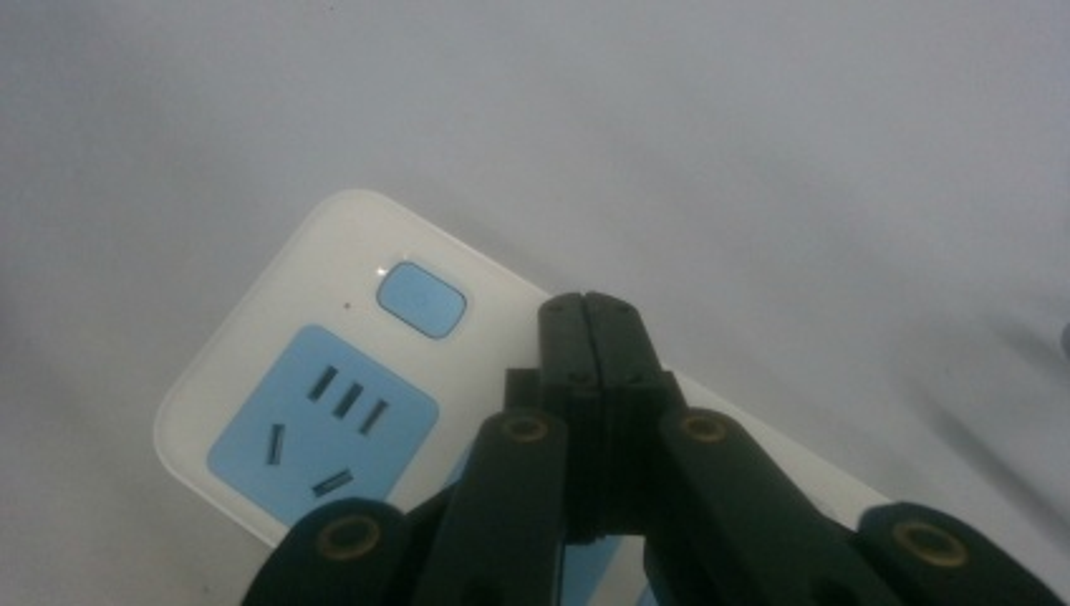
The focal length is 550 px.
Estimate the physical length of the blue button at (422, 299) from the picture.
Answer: 0.018 m
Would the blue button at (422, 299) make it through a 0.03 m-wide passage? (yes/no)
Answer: yes
